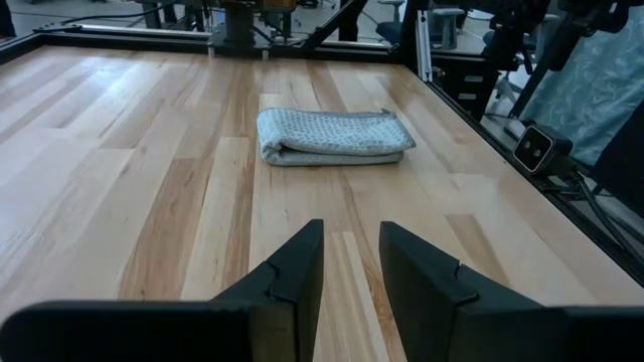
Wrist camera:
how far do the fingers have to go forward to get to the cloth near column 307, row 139 Approx. 29.2 centimetres.
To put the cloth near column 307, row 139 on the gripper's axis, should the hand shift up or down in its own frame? It's down.
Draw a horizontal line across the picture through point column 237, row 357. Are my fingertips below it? No.
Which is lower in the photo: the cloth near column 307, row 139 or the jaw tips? The jaw tips are lower in the photo.
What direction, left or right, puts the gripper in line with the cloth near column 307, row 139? The answer is left.
